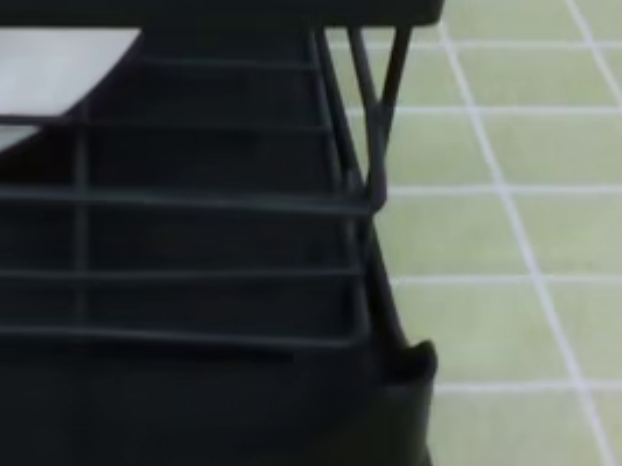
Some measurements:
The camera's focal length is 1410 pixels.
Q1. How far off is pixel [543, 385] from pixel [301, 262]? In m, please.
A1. 0.067 m

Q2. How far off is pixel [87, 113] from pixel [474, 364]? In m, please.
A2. 0.132 m

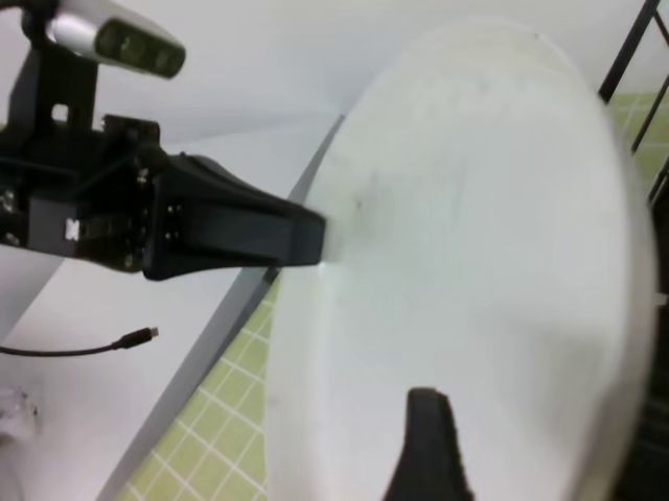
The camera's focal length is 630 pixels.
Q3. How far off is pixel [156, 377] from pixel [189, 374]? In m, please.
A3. 0.043 m

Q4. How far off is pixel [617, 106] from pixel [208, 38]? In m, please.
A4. 0.524 m

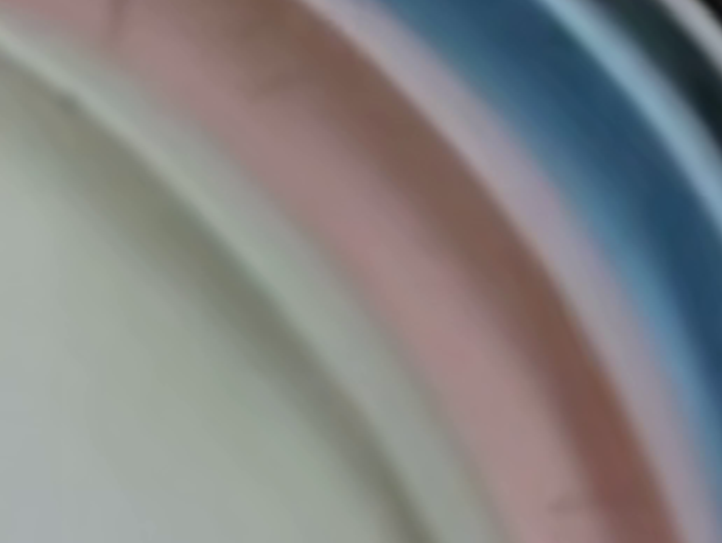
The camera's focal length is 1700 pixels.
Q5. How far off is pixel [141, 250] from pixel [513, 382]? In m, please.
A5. 0.039 m

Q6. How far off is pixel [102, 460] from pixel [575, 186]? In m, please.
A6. 0.057 m

